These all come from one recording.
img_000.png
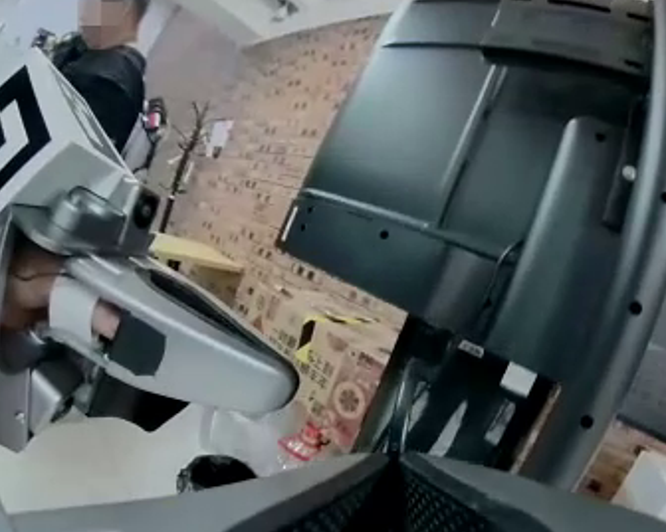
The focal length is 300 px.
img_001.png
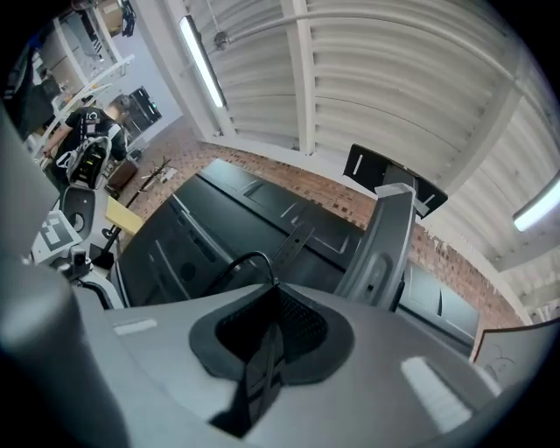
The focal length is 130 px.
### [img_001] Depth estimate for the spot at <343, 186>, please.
Estimated at 1.122 metres.

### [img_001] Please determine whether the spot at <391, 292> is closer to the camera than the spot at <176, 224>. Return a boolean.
true

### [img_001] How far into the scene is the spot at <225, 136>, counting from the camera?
Approximately 2.005 metres.

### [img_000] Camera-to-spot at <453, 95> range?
Maybe 0.399 metres.

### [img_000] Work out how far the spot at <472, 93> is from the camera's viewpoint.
I'd estimate 0.381 metres.

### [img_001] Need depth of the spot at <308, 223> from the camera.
It's 0.293 metres away.

